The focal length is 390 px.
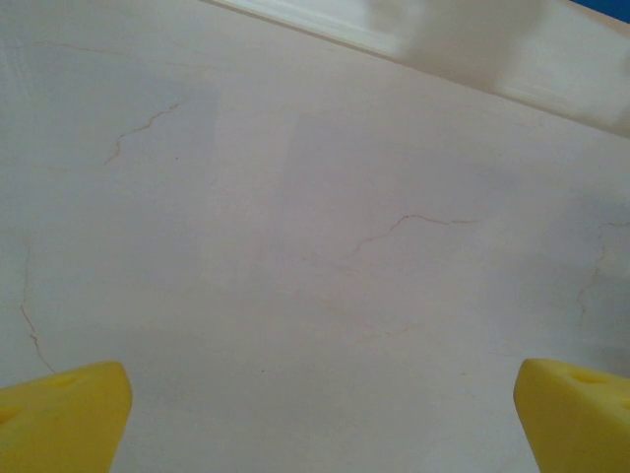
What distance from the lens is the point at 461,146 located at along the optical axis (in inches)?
16.34

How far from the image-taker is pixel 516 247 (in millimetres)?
329

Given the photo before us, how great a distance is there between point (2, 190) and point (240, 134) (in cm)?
16.5

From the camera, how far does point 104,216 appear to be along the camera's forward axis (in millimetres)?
231

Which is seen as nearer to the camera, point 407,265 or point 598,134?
point 407,265

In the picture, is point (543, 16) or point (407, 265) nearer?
point (407, 265)

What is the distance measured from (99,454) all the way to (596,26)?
65.8 centimetres

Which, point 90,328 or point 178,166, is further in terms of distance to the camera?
point 178,166

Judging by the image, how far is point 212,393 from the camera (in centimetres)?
18.5

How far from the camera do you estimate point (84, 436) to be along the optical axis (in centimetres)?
7.8

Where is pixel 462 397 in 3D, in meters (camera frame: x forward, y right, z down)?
(0.223, 0.085, 0.094)

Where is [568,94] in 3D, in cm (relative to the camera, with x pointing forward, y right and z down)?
(55.9, 36.9, -20.7)

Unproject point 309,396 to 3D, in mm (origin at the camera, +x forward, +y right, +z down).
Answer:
(198, -3, 82)

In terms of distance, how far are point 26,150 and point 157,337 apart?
0.158 m

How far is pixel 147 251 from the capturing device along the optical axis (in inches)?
8.84

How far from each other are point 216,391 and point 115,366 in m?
0.106

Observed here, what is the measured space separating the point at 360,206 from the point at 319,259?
0.069 m

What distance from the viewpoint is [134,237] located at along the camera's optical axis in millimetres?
228

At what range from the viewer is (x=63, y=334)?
183 millimetres

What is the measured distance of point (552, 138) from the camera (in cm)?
50.3

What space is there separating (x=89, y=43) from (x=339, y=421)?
36.8 cm

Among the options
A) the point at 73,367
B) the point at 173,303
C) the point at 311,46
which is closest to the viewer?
the point at 73,367

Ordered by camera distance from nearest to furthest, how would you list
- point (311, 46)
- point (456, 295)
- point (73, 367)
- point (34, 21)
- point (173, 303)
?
point (73, 367)
point (173, 303)
point (456, 295)
point (34, 21)
point (311, 46)
